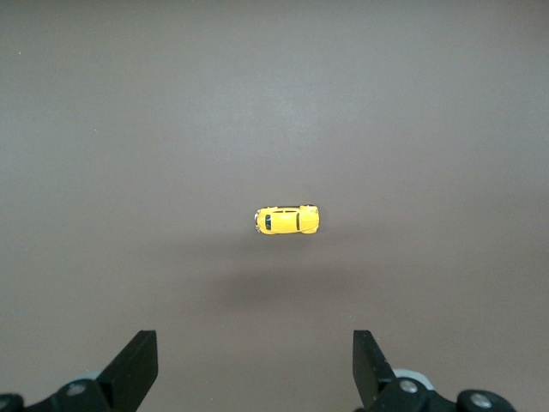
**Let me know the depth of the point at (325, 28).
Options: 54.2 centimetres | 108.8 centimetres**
54.2 centimetres

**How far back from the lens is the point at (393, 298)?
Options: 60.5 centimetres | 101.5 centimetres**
60.5 centimetres

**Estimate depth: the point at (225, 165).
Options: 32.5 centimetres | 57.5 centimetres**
57.5 centimetres

